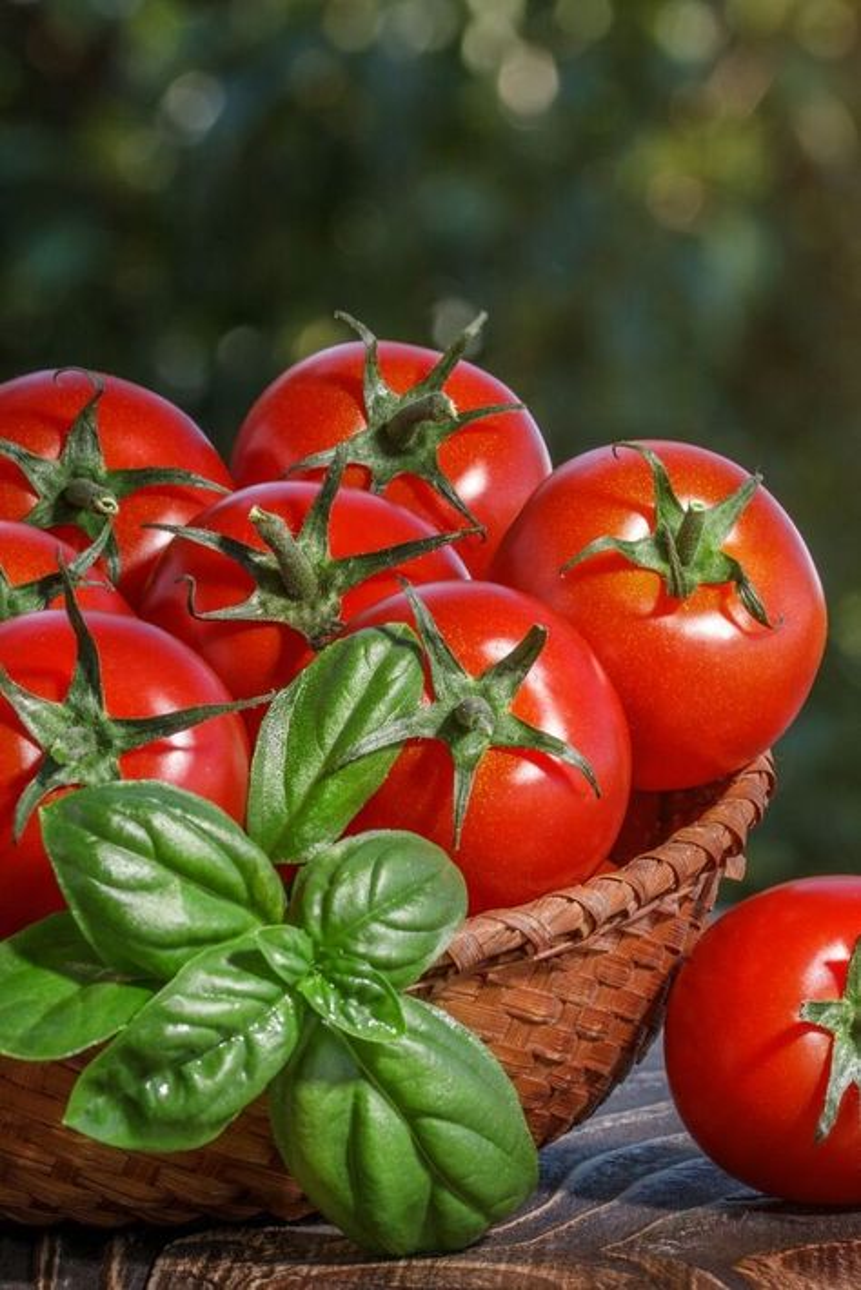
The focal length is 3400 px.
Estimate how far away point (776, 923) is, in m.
0.663
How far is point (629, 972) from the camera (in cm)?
65.9
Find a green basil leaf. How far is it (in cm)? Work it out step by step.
Location: (404, 1134)
Opposite edges: (280, 1074), (527, 1194)
Size in pixels = √((527 − 280)² + (1194 − 1074)²) = 275 px
Actual size ≈ 4.8 cm
Distance = focal length × actual size / size in pixels = 3400 × 4.8 / 275 = 59.3 cm
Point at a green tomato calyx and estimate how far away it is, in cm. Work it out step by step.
Location: (302, 565)
Opposite edges: (189, 584), (473, 529)
Size in pixels = √((473 − 189)² + (584 − 529)²) = 289 px
Actual size ≈ 5.6 cm
Distance = focal length × actual size / size in pixels = 3400 × 5.6 / 289 = 65.9 cm
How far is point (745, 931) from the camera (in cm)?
66.6
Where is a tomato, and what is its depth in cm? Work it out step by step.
Location: (691, 631)
Opposite edges: (578, 456), (771, 744)
Size in pixels = √((771 − 578)² + (744 − 456)²) = 347 px
Actual size ≈ 7.0 cm
Distance = focal length × actual size / size in pixels = 3400 × 7.0 / 347 = 68.6 cm
